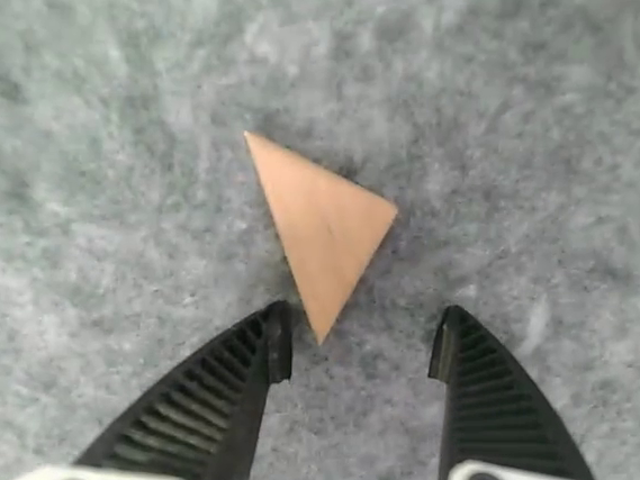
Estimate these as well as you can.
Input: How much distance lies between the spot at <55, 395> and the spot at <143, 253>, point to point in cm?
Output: 4.3 cm.
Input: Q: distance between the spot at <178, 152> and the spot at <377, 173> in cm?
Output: 4.3 cm.
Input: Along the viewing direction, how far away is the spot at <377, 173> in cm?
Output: 11.0 cm.
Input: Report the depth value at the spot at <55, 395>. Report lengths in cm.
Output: 12.4 cm.
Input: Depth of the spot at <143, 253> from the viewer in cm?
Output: 11.4 cm.
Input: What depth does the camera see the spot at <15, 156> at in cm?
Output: 10.7 cm.
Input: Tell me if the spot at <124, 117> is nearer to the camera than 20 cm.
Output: Yes.
